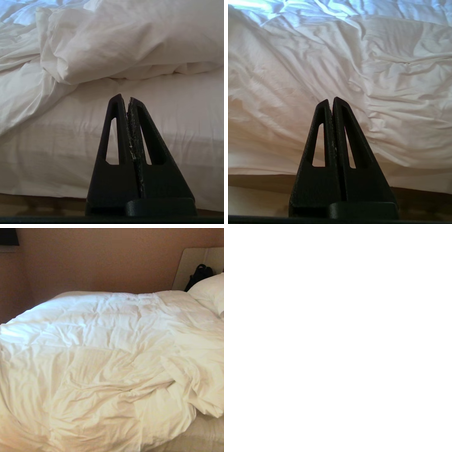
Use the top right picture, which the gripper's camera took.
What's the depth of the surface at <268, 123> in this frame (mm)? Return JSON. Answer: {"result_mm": 403}
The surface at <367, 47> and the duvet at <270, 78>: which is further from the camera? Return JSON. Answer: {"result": "surface at <367, 47>"}
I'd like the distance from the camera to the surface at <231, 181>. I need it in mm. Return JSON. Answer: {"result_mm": 775}
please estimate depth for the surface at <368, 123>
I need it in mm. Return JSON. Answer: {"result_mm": 409}
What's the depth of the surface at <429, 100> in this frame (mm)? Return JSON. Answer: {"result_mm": 397}
